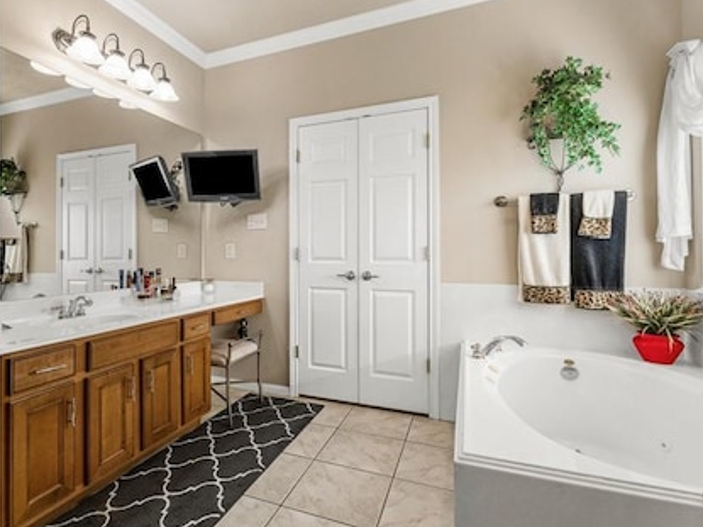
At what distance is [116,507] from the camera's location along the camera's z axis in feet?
5.43

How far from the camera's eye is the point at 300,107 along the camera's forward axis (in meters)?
3.02

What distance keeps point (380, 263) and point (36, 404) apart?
2.13m

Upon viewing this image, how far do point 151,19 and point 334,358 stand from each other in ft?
9.17

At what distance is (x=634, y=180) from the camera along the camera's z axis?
2.54 metres

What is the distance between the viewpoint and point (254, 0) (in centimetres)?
254

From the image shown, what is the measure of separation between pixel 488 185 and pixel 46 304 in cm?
272

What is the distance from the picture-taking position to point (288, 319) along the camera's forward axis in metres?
3.09

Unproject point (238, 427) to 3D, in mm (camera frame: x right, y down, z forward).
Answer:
(-746, 1037, 2504)

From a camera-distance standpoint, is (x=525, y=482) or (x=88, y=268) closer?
(x=525, y=482)

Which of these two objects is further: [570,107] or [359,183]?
[359,183]

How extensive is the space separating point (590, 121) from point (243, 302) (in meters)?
2.41

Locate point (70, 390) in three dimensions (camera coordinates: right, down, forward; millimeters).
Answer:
(-1193, 537, 1533)

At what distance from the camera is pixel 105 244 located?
2.32 metres

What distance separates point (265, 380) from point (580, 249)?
2318 mm

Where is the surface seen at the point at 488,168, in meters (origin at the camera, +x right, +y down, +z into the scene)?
(0.83, -0.62, 2.71)

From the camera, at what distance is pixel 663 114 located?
242 cm

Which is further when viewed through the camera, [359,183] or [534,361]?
[359,183]

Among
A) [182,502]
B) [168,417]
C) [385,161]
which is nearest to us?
[182,502]

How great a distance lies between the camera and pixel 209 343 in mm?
2497

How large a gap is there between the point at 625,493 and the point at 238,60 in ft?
11.2

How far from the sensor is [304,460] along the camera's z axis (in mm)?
2192

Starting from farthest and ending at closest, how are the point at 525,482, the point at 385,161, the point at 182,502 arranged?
the point at 385,161 > the point at 182,502 > the point at 525,482
